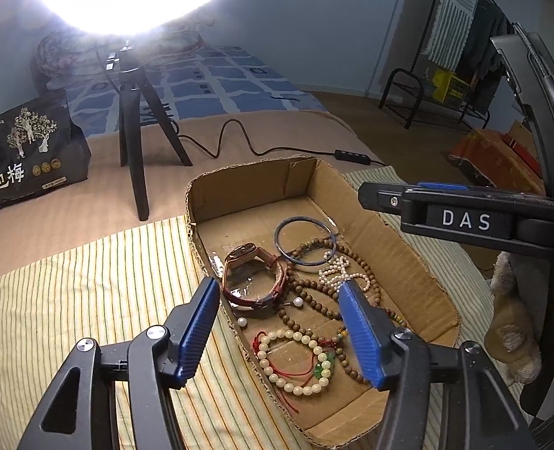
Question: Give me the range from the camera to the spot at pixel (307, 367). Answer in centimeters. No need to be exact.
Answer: 19 centimeters from the camera.

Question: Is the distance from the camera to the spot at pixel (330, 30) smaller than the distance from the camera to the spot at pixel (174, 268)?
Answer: Nope.

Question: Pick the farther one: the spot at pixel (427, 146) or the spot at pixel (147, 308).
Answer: The spot at pixel (427, 146) sits farther back.

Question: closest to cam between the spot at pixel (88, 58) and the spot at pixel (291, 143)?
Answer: The spot at pixel (291, 143) is the nearer one.

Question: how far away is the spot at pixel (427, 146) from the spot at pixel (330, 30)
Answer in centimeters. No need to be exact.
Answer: I'd say 104 centimeters.

